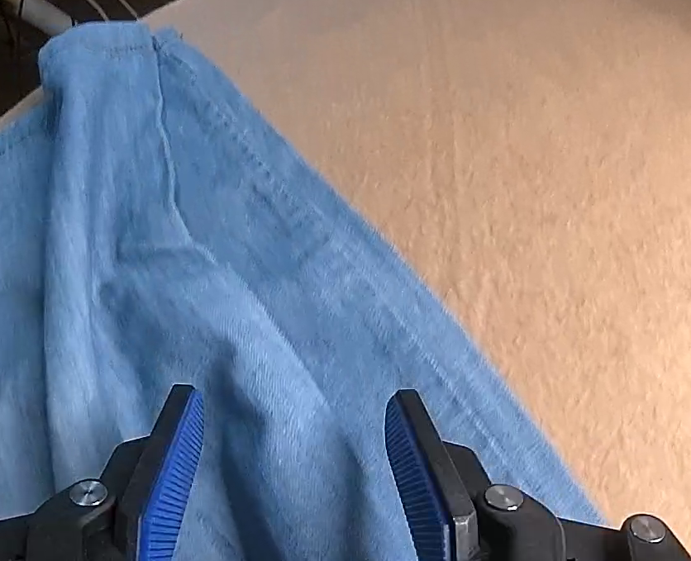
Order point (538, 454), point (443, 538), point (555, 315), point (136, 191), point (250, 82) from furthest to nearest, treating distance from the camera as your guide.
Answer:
point (250, 82) → point (136, 191) → point (555, 315) → point (538, 454) → point (443, 538)

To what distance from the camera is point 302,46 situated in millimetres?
257

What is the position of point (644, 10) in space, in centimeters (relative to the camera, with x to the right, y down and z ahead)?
(18.5, -15.8, 23.9)

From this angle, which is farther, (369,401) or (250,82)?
(250,82)

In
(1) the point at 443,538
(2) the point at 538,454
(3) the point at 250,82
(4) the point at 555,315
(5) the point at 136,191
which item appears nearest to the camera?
(1) the point at 443,538

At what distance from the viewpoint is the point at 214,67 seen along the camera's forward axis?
23.7 cm

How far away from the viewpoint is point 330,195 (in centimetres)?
19.7

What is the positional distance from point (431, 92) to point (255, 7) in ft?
0.47

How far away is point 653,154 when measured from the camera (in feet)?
0.63

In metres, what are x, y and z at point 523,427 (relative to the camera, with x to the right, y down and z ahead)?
(0.054, 0.044, 0.145)

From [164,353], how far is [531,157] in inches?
6.33

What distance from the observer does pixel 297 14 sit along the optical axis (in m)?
0.28

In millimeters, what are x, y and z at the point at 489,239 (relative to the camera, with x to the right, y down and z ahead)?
(53, -15, 184)

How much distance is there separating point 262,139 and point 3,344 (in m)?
0.14

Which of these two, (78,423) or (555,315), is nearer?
(78,423)

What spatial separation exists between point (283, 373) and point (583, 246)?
0.12 metres

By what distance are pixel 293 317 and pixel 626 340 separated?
0.12 meters

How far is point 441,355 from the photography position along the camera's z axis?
0.523 feet

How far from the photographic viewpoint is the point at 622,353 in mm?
155

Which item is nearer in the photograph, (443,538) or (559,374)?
(443,538)

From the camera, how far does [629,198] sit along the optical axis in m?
0.18

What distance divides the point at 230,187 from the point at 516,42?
0.542ft

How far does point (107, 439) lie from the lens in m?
0.14
